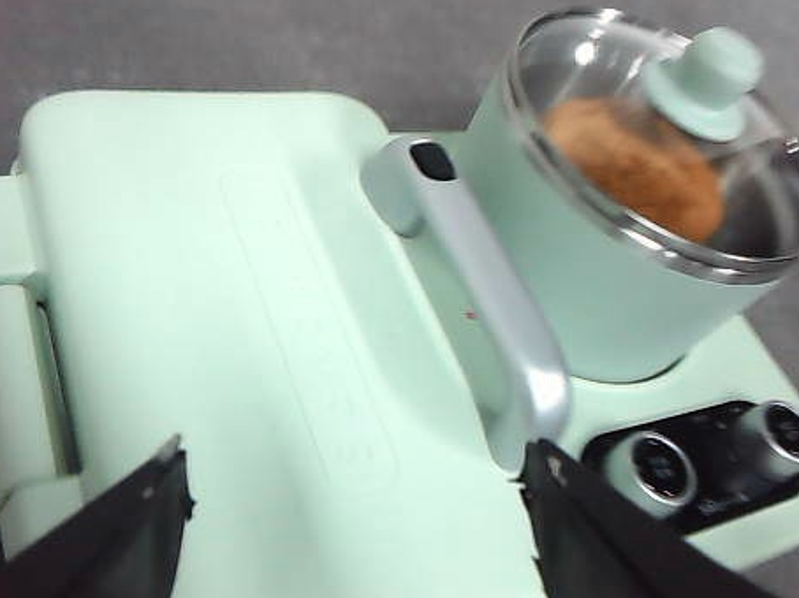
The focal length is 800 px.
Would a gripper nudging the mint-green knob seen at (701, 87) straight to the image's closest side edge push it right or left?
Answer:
right
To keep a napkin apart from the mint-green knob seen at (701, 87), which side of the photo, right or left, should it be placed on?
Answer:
left
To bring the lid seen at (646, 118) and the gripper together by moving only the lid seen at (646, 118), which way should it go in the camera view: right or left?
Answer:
left
